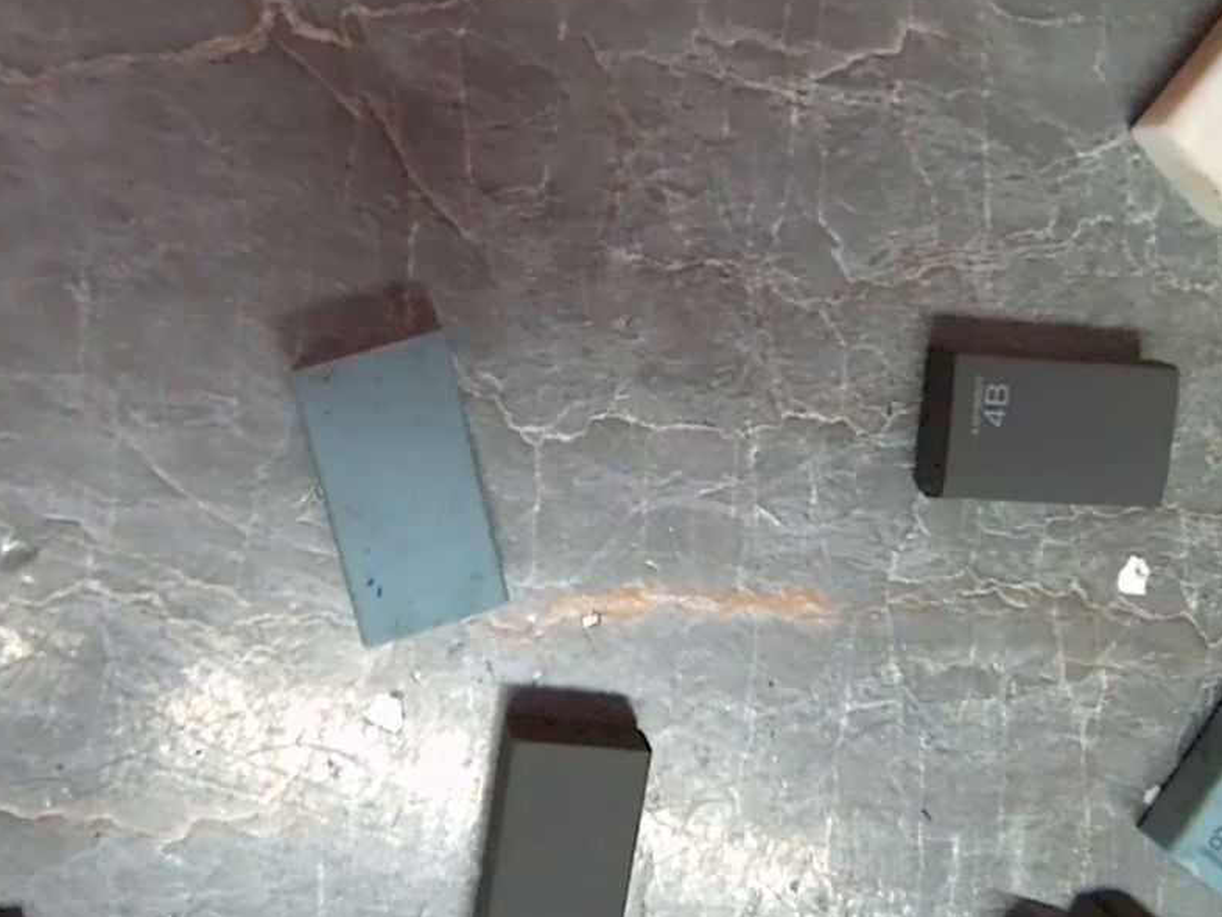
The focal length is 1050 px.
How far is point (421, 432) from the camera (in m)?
0.165
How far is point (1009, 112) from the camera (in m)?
0.186
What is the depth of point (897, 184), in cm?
18.5
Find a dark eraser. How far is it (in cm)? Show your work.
Pixel: (1029, 425)
Edge pixels: (920, 420), (1171, 439)
Size in pixels = √((1171 - 920)² + (439 - 420)²) = 252 px
Physical size ≈ 4.6 cm
Distance from the camera = focal length × physical size / size in pixels = 1050 × 4.6 / 252 = 19.2 cm
